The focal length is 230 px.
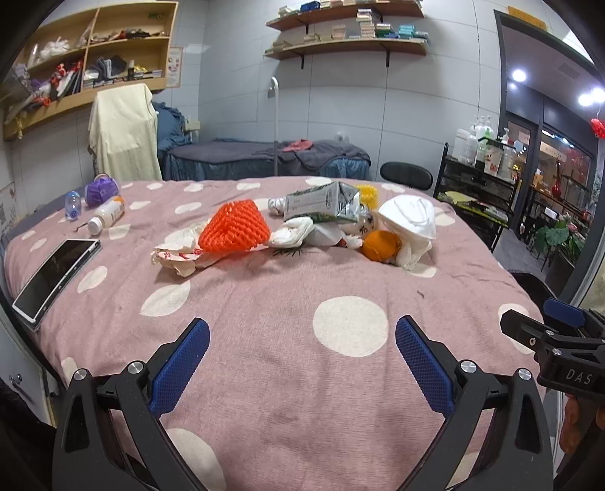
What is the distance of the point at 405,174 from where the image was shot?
1.142 metres

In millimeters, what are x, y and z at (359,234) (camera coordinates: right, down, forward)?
(91, -32, 377)

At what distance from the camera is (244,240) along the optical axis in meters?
0.261

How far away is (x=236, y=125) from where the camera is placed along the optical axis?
80.38 inches

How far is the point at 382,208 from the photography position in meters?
0.334

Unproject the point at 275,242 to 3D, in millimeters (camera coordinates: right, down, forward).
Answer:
(-33, -14, 274)

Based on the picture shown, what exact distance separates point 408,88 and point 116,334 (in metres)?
1.632

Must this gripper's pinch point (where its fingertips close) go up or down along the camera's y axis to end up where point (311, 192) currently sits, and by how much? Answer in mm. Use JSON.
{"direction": "up", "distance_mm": 118}

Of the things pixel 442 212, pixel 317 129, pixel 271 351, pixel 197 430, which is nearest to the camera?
pixel 197 430

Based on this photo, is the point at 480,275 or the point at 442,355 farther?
the point at 480,275

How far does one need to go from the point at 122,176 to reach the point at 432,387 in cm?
160.6

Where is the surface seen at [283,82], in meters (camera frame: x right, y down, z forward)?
(-0.168, -1.414, 1.532)

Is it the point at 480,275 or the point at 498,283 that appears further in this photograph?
the point at 480,275

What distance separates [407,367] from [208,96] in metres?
3.032

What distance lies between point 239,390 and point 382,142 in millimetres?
1538

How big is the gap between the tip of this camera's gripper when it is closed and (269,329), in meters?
0.075

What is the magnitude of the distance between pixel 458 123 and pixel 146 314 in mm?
1541

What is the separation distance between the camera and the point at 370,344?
175mm

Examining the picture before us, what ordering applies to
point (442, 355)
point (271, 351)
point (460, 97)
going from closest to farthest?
point (442, 355)
point (271, 351)
point (460, 97)

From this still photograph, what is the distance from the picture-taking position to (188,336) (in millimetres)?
90

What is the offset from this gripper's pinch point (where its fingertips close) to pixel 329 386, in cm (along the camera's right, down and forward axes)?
(1.8, 6.0, 1.7)

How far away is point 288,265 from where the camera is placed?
0.277 meters

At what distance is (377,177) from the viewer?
145.4cm

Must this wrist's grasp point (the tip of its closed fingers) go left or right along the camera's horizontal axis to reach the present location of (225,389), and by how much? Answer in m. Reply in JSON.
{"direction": "left", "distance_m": 0.059}

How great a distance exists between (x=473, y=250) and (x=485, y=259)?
31 millimetres

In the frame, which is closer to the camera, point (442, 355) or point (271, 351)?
point (442, 355)

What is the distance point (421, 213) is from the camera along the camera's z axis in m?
0.335
